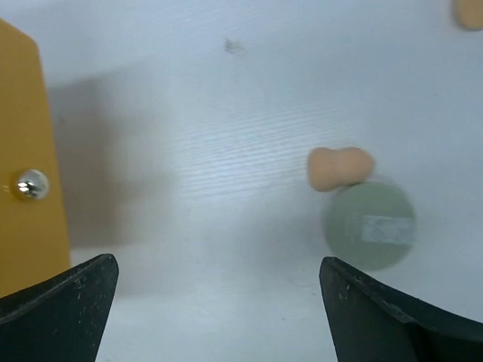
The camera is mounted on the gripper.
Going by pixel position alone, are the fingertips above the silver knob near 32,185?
no

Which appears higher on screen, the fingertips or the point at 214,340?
the fingertips

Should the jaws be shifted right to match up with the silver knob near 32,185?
no

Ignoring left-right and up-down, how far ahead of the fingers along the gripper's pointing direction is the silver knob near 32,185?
0.090 m

